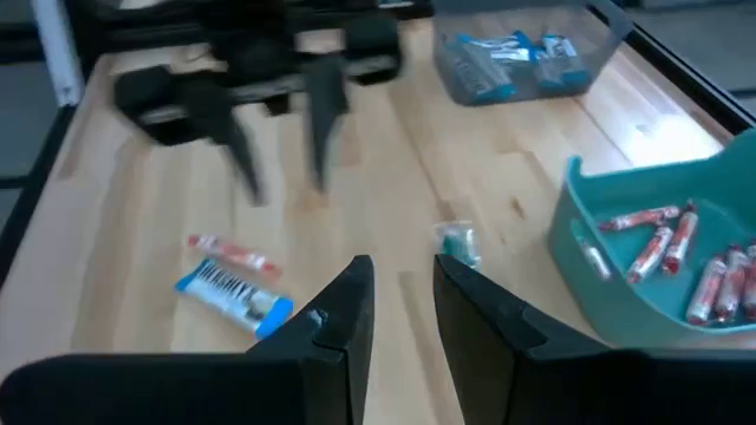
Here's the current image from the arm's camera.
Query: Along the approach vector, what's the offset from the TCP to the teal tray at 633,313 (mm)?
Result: 101 mm
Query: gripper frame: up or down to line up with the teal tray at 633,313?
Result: down
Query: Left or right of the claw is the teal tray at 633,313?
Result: right
